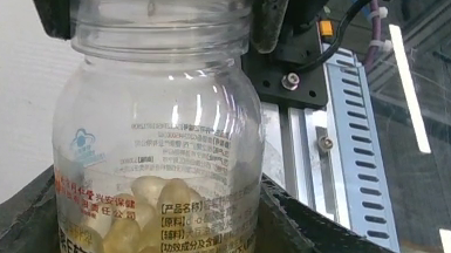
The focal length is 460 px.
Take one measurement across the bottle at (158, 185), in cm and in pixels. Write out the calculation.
Actual size ≈ 4.6 cm
Edge pixels: (55, 181), (258, 190)
Apparent size = sqrt((258 - 55)^2 + (190 - 181)^2) = 203 px
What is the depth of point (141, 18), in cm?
8.6
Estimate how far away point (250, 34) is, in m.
0.099
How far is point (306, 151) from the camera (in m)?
0.342
